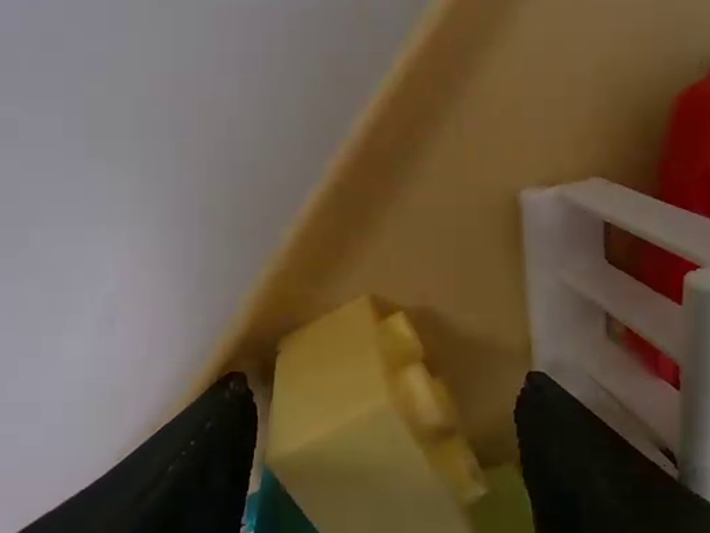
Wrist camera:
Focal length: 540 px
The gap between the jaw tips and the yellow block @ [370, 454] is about 0.020 metres.
